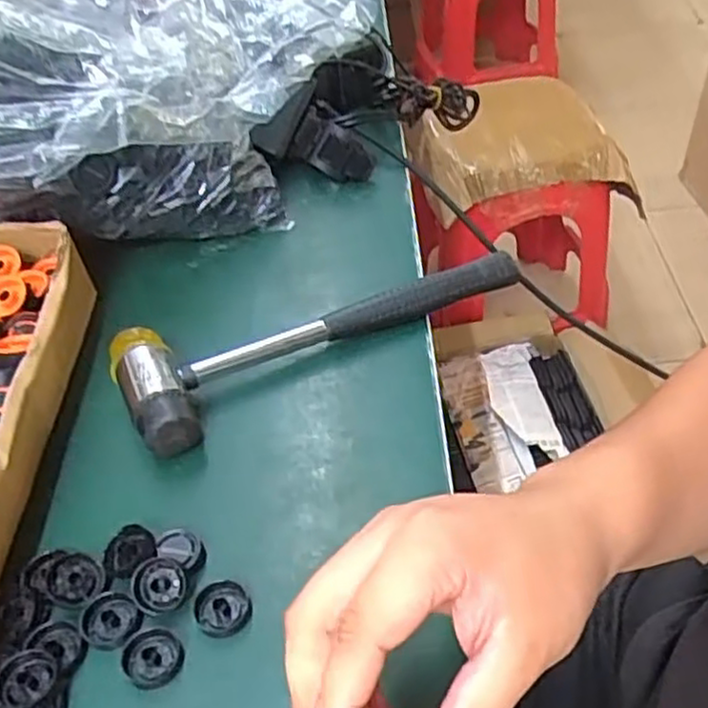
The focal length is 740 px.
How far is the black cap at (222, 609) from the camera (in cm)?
34.3
